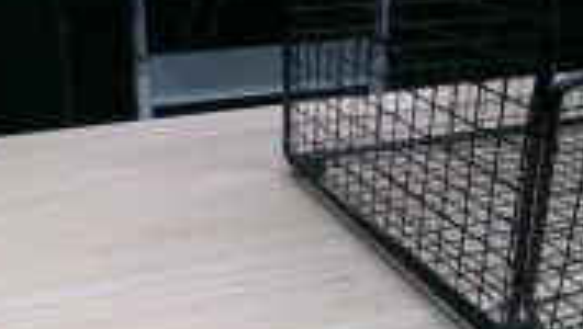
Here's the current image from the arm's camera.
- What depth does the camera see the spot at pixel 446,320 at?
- 28.0 centimetres.
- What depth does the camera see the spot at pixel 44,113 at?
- 176.7 centimetres.
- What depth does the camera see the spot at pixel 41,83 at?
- 174.3 centimetres.
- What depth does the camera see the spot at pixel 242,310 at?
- 28.6 centimetres.
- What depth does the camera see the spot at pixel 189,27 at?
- 198.8 centimetres.
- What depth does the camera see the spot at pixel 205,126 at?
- 52.2 centimetres.
